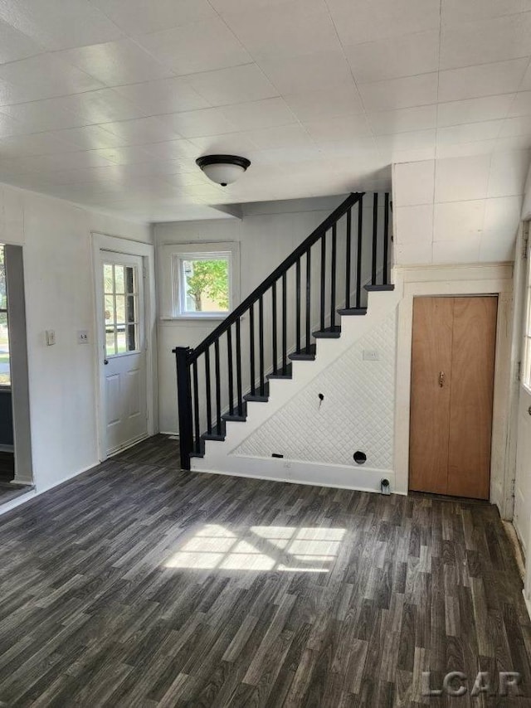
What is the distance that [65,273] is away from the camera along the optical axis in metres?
4.11

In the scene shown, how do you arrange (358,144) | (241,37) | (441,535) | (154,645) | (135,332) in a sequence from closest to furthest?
(241,37) → (154,645) → (358,144) → (441,535) → (135,332)

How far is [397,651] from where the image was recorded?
2.10 m

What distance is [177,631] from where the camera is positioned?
2.24 meters

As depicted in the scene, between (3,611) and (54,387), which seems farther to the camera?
(54,387)

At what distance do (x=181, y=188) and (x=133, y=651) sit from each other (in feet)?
10.2

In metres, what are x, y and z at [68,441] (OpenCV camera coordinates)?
(-1.79, 0.80, 4.20)

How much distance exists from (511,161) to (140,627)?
325 cm

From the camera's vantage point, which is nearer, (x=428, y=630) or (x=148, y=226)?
(x=428, y=630)

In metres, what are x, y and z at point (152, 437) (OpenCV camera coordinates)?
(-1.35, 0.99, 5.48)

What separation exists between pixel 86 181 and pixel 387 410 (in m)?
2.93

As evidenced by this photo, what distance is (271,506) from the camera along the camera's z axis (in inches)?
142

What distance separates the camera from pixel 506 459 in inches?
133

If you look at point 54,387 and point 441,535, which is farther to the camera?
point 54,387

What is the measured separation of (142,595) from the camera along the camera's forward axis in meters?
2.51

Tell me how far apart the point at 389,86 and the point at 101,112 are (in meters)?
1.30

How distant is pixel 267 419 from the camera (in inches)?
163

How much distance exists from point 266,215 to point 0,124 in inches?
117

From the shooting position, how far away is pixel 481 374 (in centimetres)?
361

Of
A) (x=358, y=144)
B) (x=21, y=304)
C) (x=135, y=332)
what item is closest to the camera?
(x=358, y=144)

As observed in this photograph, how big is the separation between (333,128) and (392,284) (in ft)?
5.20

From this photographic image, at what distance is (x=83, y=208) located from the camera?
169 inches

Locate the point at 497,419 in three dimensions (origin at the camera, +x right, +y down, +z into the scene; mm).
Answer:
(1793, 504, 3562)
